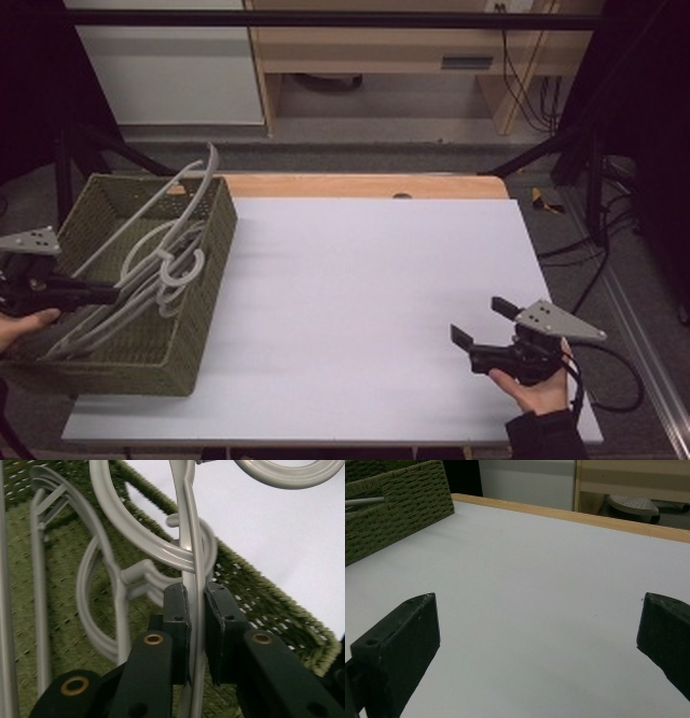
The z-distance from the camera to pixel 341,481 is 44cm.
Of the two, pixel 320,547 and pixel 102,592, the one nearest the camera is pixel 102,592.
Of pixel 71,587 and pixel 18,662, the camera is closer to pixel 18,662.
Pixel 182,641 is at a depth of 8cm.
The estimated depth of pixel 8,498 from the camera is 30cm.
